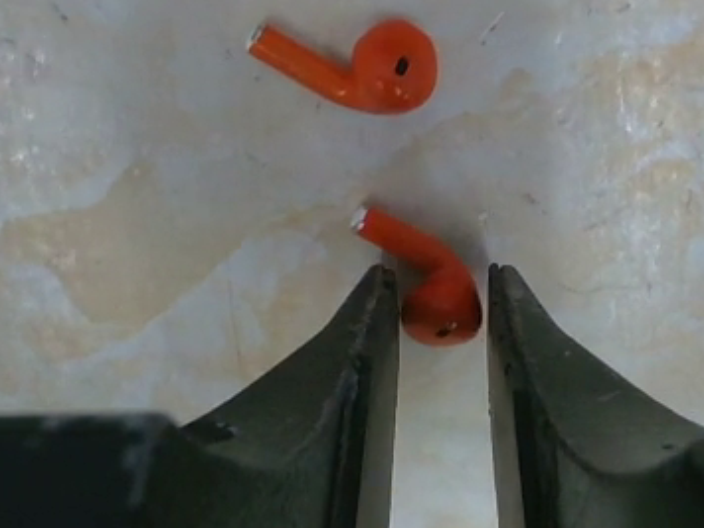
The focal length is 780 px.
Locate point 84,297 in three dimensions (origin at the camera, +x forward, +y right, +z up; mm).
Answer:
(154, -50, -6)

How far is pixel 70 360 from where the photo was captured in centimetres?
15.9

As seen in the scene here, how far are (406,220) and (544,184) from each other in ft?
0.09

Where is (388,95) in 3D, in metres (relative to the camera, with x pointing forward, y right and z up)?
(0.133, 0.006, 0.029)

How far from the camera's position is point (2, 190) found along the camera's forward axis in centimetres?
14.6

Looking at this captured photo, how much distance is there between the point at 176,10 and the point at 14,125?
36 mm

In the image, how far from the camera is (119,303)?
0.508ft

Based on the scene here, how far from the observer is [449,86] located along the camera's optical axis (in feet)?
0.46

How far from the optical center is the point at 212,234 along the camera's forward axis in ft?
0.49

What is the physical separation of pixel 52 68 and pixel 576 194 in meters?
0.10

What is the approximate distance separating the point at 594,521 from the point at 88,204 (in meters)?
0.12

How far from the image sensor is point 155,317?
0.16 m

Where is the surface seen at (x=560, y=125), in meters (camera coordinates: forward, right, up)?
(0.143, 0.040, 0.026)

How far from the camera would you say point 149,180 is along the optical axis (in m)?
0.15

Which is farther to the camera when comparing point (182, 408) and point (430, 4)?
point (182, 408)

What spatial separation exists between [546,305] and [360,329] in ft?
0.20

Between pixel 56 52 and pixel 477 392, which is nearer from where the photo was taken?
pixel 56 52

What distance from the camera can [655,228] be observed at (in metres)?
0.15

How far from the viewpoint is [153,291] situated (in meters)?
0.15

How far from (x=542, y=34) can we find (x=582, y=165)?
27 millimetres
